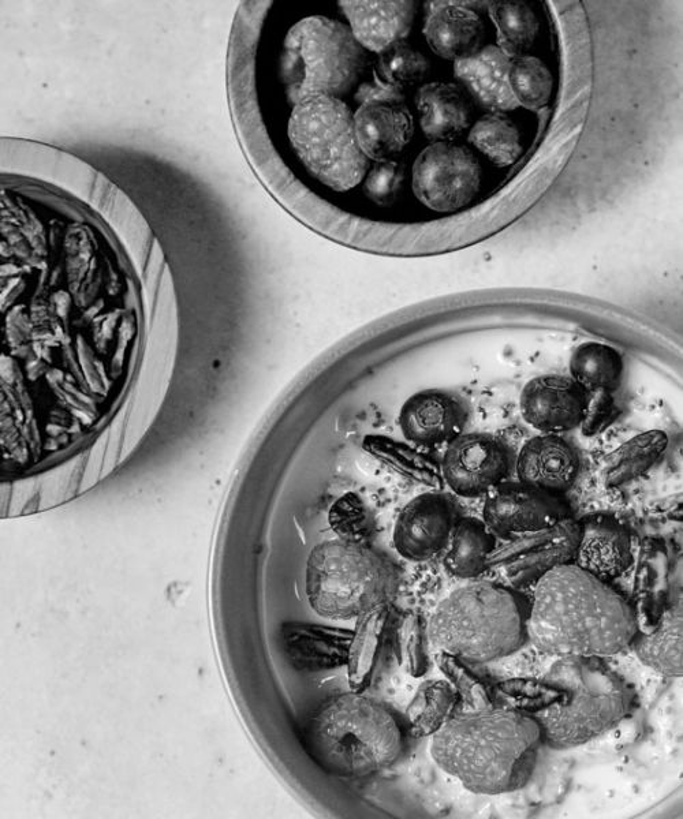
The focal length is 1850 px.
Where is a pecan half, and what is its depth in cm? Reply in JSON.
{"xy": [650, 583], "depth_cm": 39.5}
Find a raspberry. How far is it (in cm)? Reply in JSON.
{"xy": [488, 750], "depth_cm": 38.6}
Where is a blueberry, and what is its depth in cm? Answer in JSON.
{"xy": [522, 509], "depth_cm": 39.5}
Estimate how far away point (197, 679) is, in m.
0.428
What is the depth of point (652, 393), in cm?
40.3
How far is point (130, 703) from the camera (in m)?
0.430
